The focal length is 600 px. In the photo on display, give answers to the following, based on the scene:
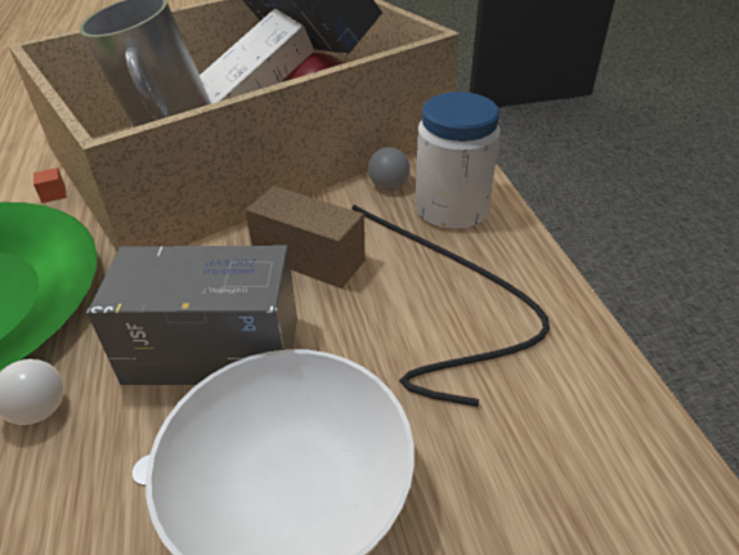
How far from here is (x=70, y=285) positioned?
49.1cm

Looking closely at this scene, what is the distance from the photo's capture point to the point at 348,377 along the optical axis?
39.6 cm

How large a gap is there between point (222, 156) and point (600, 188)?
1469 millimetres

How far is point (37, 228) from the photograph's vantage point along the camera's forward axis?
21.62 inches

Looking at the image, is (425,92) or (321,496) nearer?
(321,496)

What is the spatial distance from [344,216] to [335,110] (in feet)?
0.440

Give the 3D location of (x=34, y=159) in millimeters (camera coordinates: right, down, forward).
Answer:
(-375, -133, 668)

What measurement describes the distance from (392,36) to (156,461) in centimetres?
53.3

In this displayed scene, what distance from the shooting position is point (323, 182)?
610 mm

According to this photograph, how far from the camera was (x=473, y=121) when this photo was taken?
0.492 meters

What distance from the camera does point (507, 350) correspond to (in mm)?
445

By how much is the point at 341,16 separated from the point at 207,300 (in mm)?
347

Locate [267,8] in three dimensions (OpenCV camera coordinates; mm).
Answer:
(-112, -294, 648)

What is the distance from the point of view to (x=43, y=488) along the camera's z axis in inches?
14.80

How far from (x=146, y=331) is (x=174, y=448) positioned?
0.263 feet

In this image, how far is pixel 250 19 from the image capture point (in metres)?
0.730

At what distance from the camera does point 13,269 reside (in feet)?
1.716

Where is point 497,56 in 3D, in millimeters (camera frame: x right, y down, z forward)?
(430, -742, 1988)

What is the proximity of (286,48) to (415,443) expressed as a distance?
42.4 cm
